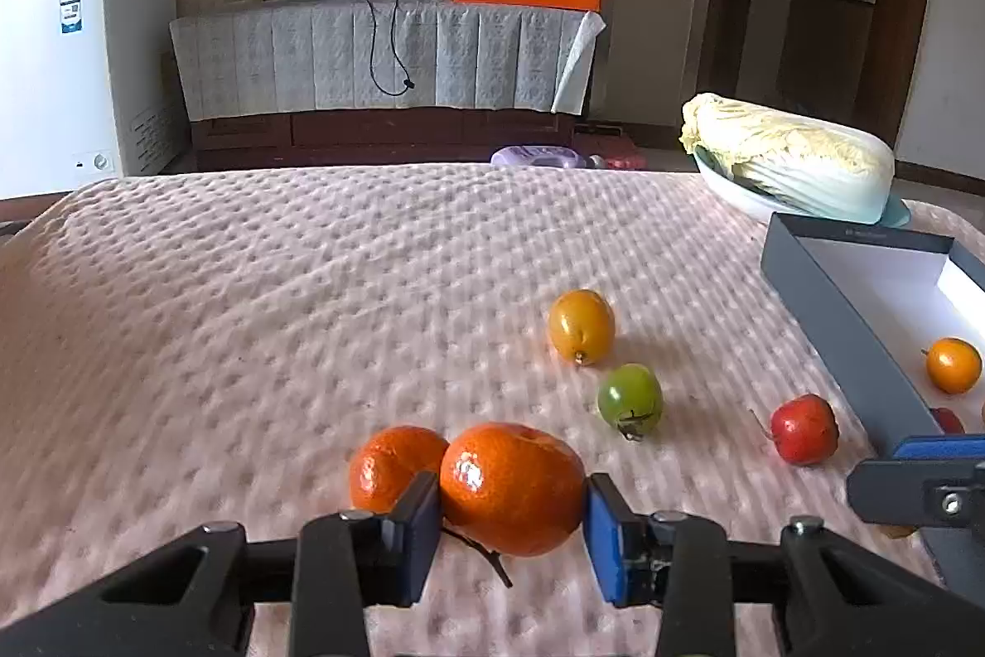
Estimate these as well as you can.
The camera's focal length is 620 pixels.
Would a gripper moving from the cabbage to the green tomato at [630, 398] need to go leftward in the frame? Yes
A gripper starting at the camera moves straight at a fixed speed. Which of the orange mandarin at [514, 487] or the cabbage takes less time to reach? The orange mandarin
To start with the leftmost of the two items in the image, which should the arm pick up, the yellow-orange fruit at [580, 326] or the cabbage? The yellow-orange fruit
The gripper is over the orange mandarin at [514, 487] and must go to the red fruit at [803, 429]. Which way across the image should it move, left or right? Right
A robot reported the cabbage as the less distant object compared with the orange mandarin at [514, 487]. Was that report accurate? No
